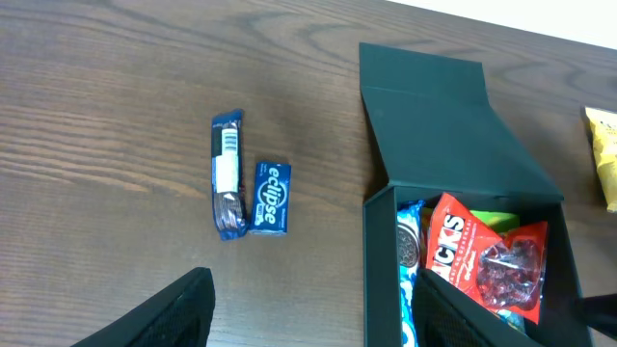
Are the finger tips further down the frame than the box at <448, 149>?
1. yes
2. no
1. yes
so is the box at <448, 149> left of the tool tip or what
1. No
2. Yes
1. No
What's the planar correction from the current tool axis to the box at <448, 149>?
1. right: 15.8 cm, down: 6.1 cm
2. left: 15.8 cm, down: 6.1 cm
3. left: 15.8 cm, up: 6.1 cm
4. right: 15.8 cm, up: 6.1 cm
1. right: 15.8 cm, down: 6.1 cm
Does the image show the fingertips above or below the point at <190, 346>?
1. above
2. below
1. above
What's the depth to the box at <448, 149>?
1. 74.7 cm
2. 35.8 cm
2. 35.8 cm
